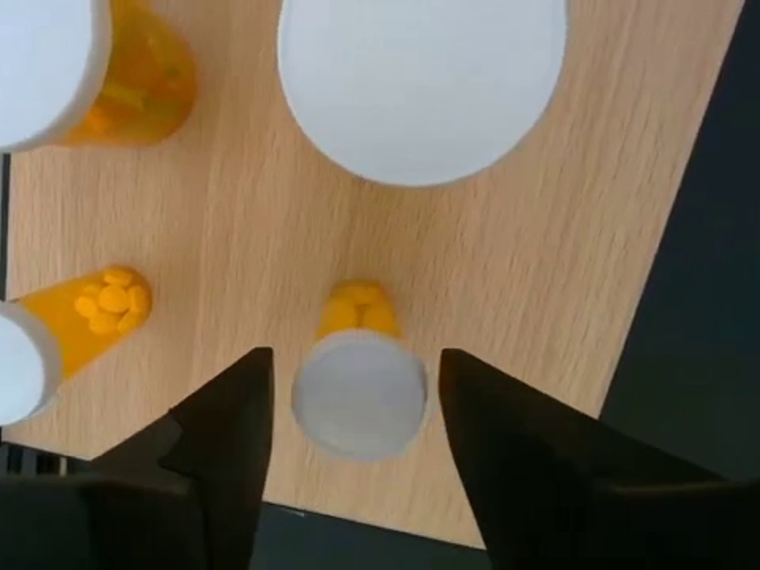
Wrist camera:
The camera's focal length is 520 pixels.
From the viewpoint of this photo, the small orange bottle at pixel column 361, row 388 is one hundred two millimetres away.
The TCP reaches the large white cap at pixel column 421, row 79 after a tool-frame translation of nine millimetres right, fifty-nine millimetres up and five millimetres back.
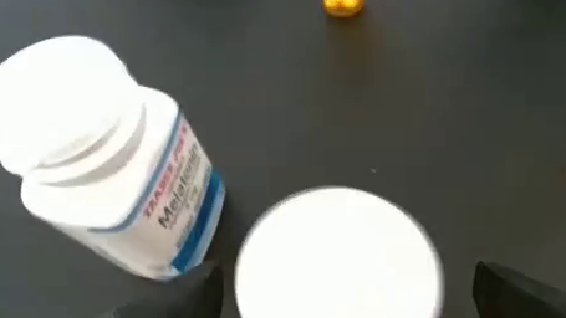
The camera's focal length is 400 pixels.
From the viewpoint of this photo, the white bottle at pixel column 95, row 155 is one hundred four millimetres away.
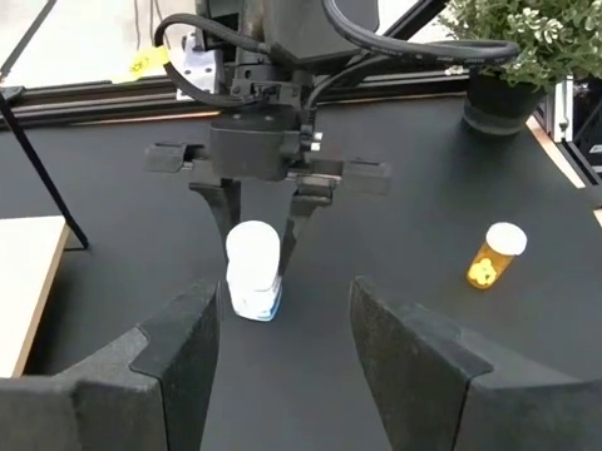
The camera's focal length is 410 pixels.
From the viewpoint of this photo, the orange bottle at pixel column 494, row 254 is three hundred nineteen millimetres away.
